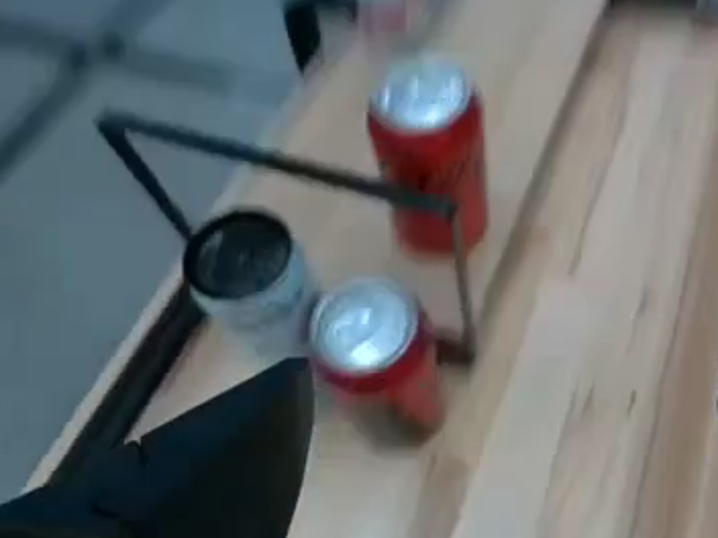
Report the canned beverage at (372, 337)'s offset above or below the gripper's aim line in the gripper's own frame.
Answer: 8.6 centimeters down
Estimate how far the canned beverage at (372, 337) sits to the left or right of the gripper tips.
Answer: 5.3 centimeters to the left
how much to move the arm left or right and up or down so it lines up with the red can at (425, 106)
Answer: 2.8 centimeters to the left; 1.9 centimeters up
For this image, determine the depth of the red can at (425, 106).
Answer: 35.6 centimeters
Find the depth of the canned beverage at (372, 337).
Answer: 32.9 centimeters
